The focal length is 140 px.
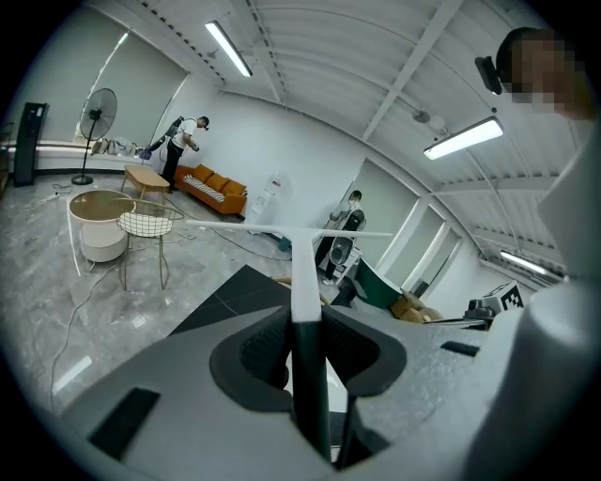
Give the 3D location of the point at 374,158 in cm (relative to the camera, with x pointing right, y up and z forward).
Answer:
(143.1, 161.1, 248.2)

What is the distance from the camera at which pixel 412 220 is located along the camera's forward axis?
2669 mm

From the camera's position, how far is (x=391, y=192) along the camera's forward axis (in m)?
2.65

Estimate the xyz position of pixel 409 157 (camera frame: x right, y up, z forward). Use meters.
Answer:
(2.002, 1.515, 2.086)

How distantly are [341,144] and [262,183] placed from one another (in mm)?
1776

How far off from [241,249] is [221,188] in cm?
149.8

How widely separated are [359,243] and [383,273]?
912 millimetres

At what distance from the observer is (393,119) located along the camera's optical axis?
1510 millimetres

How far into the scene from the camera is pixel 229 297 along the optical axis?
369 mm

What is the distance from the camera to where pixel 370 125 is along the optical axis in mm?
1747

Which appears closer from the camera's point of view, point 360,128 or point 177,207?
point 177,207

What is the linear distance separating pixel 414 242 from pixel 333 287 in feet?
7.30

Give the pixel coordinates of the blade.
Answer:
(283, 232)

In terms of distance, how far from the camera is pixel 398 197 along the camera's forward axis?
2.66 meters

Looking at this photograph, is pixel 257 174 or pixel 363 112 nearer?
pixel 363 112

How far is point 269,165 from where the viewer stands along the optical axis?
2646 millimetres

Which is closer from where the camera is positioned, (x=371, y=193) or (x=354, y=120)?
(x=354, y=120)

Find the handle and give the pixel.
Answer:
(309, 311)

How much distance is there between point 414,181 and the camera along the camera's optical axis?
8.203ft
